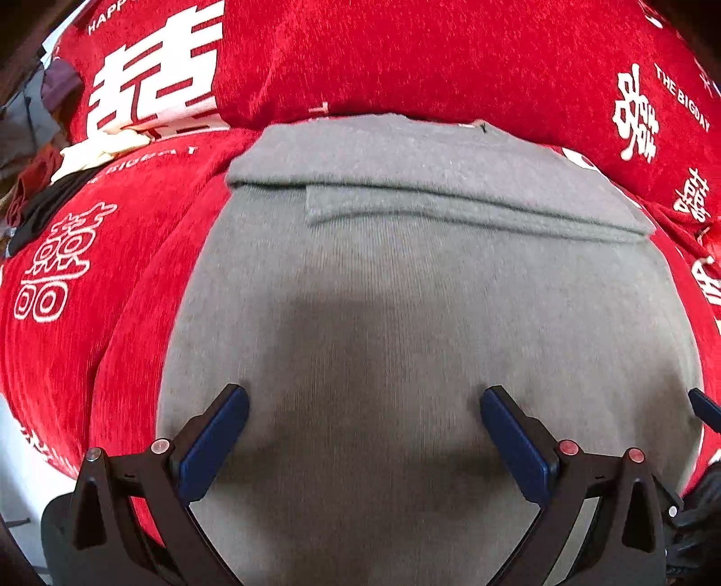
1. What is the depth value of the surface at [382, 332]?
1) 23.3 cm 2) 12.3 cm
2)
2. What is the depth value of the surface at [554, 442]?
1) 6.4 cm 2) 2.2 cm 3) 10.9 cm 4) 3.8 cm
1)
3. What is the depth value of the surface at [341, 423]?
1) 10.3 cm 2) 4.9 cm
1)
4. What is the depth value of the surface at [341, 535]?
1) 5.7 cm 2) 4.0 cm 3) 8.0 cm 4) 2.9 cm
3)
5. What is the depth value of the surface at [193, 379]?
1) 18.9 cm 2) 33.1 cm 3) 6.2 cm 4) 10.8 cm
4)
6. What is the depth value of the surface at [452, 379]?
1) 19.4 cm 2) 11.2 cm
2)
